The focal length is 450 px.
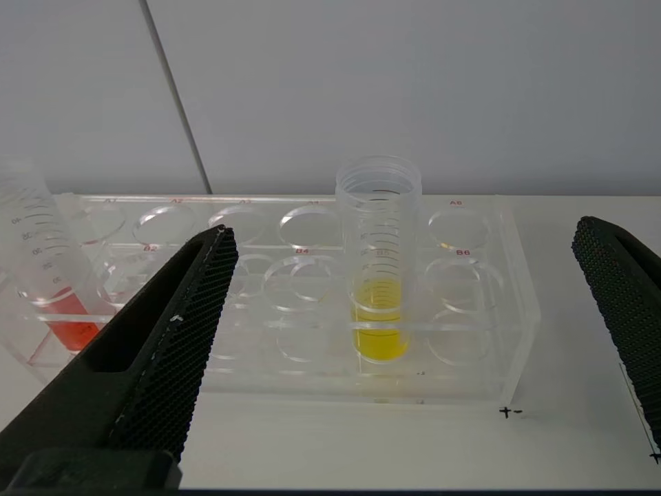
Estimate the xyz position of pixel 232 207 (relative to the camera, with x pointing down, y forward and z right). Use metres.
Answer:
(-0.021, 0.241, -0.051)

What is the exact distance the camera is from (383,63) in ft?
0.956

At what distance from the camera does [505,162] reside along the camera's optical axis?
0.331 meters

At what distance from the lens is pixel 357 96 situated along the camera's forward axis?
0.309 metres

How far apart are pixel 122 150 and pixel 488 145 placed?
279 mm

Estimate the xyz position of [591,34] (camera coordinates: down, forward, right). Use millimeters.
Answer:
(-133, 265, 162)

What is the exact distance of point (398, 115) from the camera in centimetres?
31.5

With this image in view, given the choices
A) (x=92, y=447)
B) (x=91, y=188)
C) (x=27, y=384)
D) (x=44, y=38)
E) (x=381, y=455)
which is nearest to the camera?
(x=92, y=447)

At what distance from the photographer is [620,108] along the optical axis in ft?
0.964

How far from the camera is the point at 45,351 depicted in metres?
0.270

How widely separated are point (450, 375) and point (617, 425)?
82 mm

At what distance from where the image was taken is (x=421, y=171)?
34.4 cm

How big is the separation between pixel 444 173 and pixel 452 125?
1.59 inches

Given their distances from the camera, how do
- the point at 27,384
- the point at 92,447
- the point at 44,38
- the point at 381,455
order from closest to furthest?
the point at 92,447, the point at 381,455, the point at 27,384, the point at 44,38

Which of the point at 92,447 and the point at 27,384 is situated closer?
the point at 92,447

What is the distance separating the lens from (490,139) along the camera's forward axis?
1.050 feet

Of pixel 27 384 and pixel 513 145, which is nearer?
pixel 27 384

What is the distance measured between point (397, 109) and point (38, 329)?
267 mm

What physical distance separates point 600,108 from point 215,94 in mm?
267

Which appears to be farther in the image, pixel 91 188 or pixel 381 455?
pixel 91 188

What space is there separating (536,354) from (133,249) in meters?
0.236

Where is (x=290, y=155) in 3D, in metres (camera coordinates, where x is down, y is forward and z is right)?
(-0.071, 0.347, -0.029)

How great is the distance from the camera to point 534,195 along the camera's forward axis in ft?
1.098
